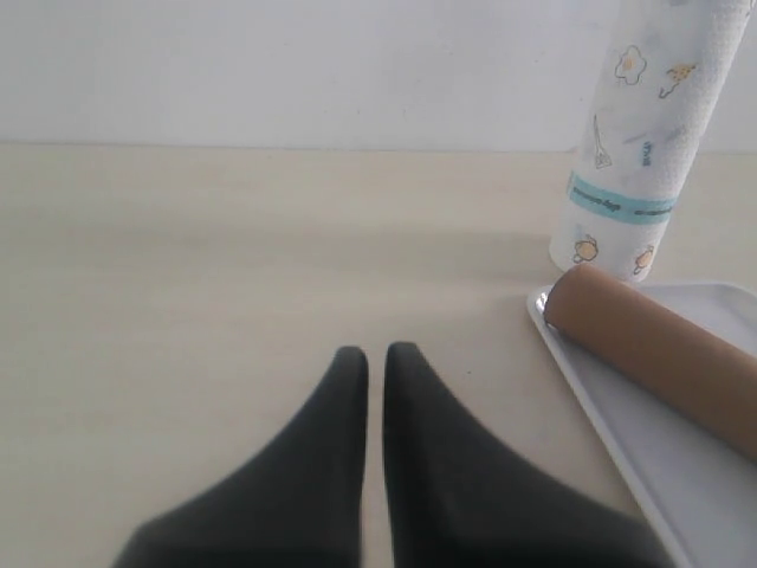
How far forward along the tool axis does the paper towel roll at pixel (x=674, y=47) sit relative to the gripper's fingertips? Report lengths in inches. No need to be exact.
12 in in the pointing direction.
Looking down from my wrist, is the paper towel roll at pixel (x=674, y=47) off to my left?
no
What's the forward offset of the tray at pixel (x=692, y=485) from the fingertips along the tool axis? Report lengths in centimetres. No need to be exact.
That'd be 14 cm.
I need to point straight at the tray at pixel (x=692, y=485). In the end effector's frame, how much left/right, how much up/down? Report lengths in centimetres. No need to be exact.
In gripper coordinates, pointing the fingers straight at the tray at pixel (x=692, y=485) calls for a shift of 16 cm to the right and 15 cm down.
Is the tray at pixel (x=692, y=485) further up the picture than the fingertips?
No.
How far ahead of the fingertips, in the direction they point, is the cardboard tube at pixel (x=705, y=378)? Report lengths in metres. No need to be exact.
Roughly 0.18 m ahead of the tips.
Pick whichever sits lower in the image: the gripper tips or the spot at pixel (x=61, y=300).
In the image, the gripper tips appear lower than the spot at pixel (x=61, y=300).
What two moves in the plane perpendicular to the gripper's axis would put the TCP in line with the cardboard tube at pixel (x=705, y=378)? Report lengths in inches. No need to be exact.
The sideways and vertical offset from the gripper's axis to the cardboard tube at pixel (x=705, y=378) is 7 in to the right and 4 in down.
